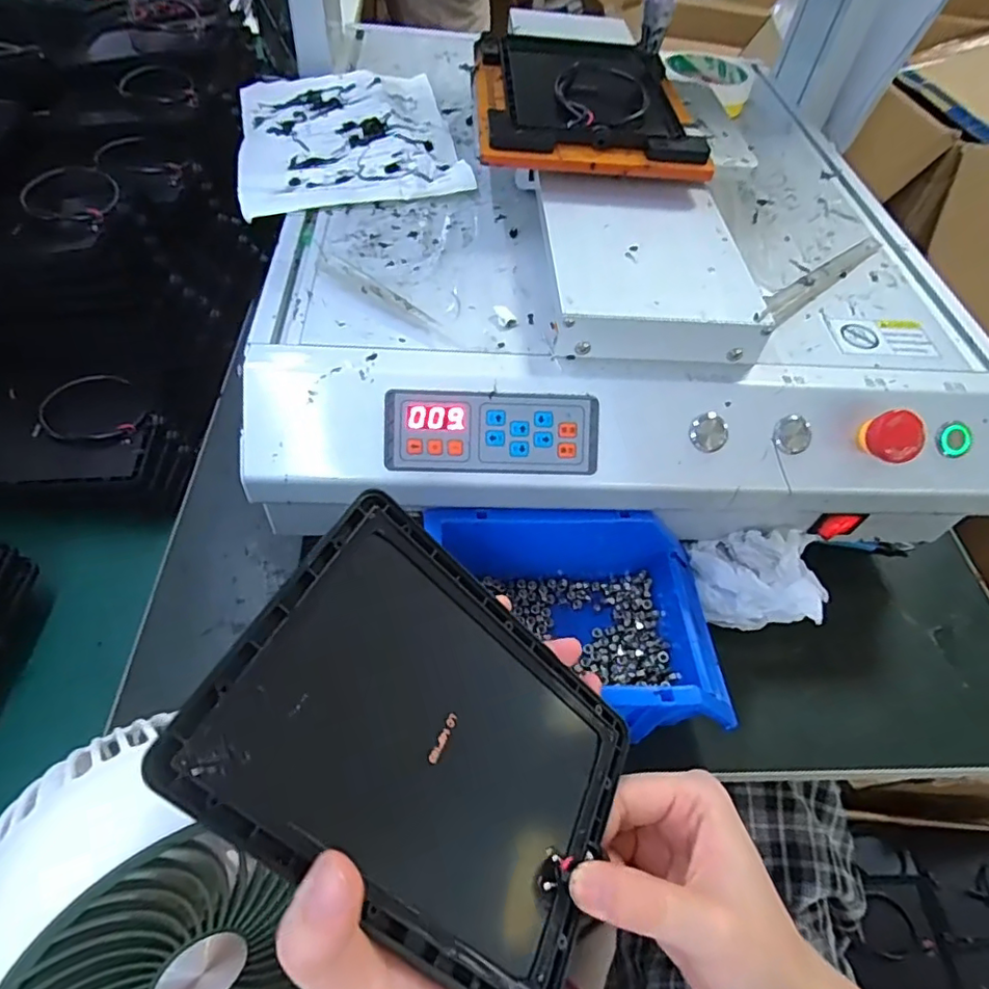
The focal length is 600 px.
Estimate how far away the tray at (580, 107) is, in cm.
43.1
